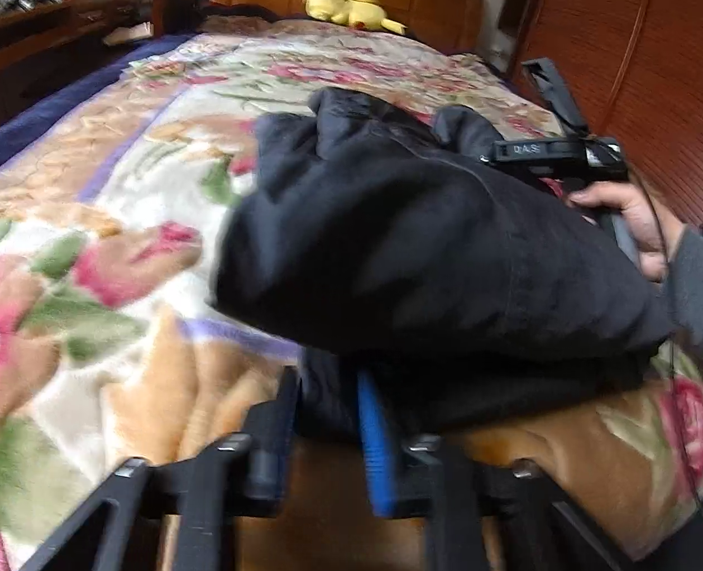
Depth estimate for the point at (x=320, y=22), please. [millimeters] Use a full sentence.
From where the picture was taken, the point at (x=320, y=22) is about 1199 mm away.
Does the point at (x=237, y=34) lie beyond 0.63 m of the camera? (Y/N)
Y
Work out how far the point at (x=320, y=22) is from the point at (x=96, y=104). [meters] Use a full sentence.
In the real scene, the point at (x=320, y=22) and the point at (x=96, y=104) are separated by 1.274 m, point to point.
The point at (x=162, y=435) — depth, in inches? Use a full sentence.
From where the picture was taken, the point at (x=162, y=435) is about 3.8 in away.
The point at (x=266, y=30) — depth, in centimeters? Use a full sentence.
Looking through the camera, the point at (x=266, y=30) is about 105.2 cm away.
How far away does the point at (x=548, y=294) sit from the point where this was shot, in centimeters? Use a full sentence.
The z-distance from the camera to the point at (x=548, y=294) is 11.5 cm.
